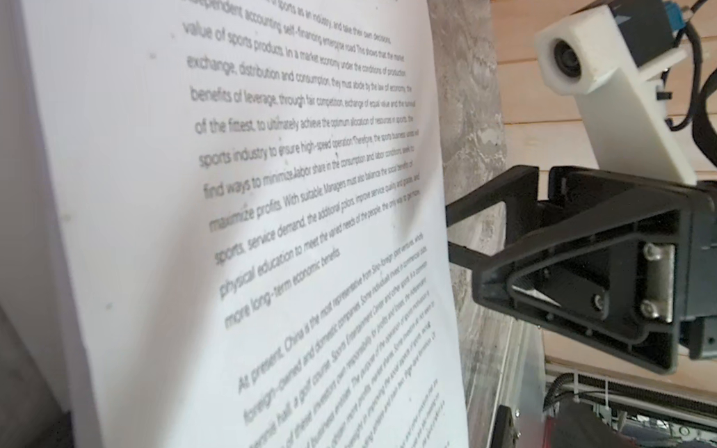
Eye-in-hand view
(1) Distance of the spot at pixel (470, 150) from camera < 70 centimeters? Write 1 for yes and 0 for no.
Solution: 1
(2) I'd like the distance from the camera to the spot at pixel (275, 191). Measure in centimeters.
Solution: Close to 13.1 centimeters.
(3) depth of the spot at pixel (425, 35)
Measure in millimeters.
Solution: Looks like 251 millimeters.
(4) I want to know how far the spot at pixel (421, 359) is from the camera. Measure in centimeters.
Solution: Around 24.8 centimeters.
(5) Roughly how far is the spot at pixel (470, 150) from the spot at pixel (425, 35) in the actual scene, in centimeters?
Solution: Roughly 12.3 centimeters.
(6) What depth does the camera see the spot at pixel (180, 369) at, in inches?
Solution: Somewhere near 4.2 inches.
